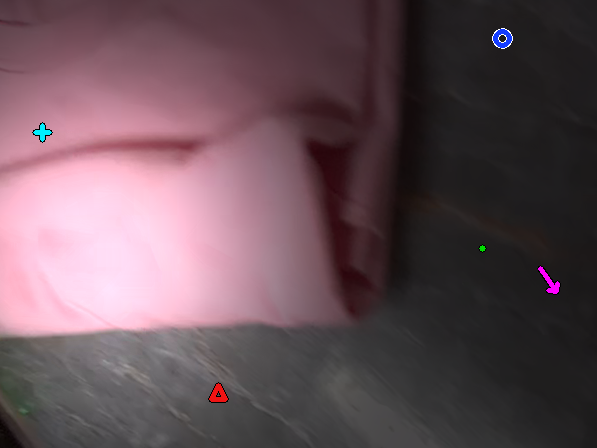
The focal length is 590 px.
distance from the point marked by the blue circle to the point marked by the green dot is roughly 0.055 metres
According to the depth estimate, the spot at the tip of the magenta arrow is 0.158 metres from the camera.
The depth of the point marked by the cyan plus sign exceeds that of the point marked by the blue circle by 0.081 metres.
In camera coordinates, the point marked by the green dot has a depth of 0.169 metres.
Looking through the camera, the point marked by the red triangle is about 0.215 metres away.
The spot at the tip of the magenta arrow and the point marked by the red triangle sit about 0.123 metres from each other.
